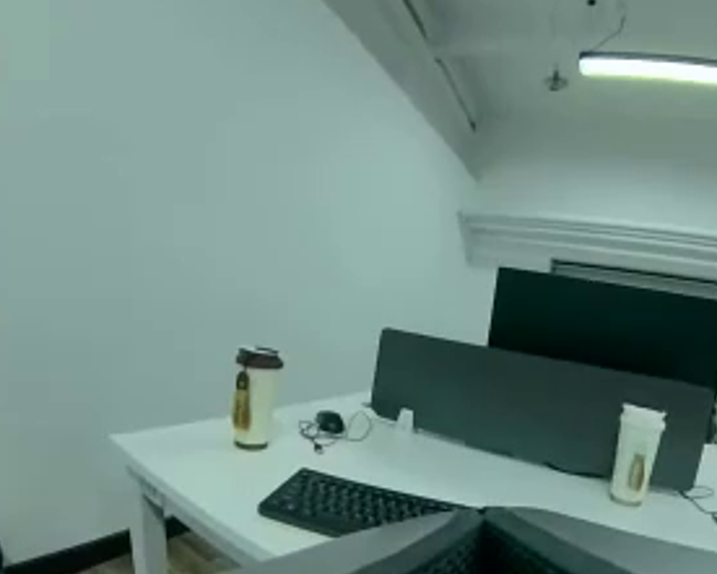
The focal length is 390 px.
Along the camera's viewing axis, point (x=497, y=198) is 3.78m out.
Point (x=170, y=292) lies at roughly 1.41m from the camera.
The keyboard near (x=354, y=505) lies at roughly 0.53m from the camera.
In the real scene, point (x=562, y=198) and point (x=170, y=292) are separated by 3.38m, point to point.
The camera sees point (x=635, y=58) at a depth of 1.91m.
